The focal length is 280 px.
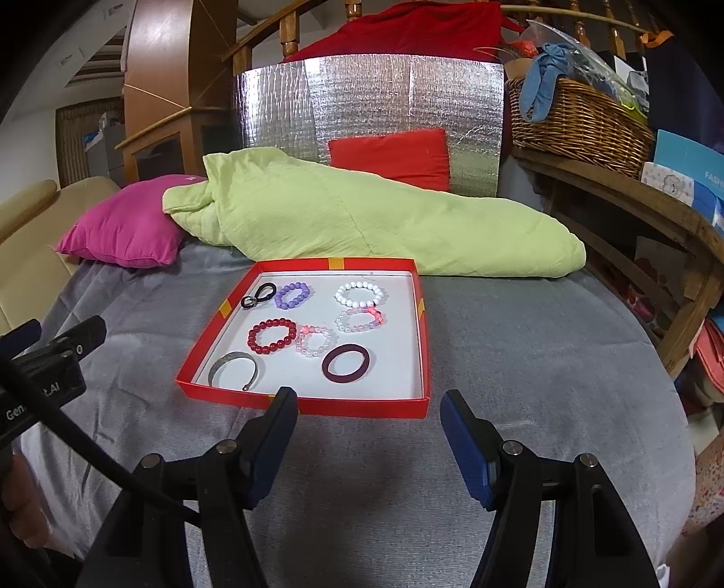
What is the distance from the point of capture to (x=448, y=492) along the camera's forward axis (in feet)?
0.594

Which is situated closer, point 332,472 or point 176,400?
point 332,472

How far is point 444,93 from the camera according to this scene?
2.281 ft

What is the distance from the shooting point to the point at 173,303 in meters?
0.417

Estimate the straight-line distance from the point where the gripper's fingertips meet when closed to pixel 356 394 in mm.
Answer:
136

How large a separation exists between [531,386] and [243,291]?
41.5 centimetres

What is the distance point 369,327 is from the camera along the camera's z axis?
0.334m

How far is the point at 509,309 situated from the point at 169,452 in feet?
1.526

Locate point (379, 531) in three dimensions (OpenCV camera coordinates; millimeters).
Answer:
(9, 156, 161)

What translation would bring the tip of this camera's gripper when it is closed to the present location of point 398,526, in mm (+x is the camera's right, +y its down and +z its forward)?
(22, 117, 34)

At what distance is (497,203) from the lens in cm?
49.0

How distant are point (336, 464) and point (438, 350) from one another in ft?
0.559

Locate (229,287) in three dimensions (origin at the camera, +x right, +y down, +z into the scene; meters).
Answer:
(-0.241, -0.055, 0.444)

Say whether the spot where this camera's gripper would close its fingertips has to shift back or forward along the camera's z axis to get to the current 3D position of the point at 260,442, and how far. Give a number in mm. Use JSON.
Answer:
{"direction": "back", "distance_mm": 53}

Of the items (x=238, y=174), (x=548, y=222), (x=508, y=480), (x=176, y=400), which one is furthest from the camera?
(x=238, y=174)

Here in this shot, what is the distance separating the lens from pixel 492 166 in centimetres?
81.8

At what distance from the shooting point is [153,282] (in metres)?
0.503

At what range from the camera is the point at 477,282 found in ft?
1.421

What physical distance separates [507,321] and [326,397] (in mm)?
262

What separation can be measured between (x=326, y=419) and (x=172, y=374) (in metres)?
0.213

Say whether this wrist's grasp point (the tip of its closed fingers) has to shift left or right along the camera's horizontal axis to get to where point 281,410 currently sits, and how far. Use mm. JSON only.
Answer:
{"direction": "left", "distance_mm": 33}

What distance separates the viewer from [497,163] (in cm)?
80.5

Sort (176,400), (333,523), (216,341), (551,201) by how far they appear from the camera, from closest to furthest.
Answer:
(333,523) < (176,400) < (216,341) < (551,201)

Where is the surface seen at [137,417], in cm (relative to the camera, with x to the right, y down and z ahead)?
(-26.6, 11.4, 22.5)

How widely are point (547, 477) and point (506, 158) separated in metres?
1.114

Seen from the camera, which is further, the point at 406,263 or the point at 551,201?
the point at 551,201

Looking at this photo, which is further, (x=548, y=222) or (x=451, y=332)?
(x=548, y=222)
